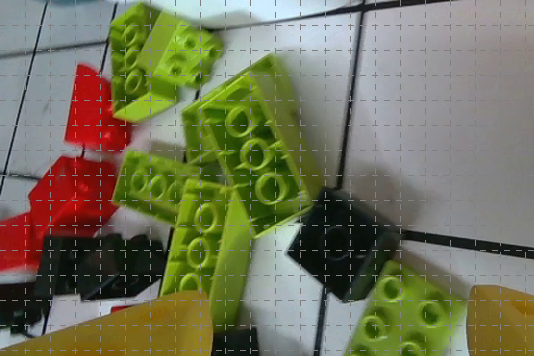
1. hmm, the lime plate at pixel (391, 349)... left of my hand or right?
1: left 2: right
2
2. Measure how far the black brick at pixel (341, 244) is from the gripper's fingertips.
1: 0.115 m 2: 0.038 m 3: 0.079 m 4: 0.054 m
3
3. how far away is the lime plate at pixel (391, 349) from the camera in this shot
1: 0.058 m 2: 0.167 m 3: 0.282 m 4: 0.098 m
2
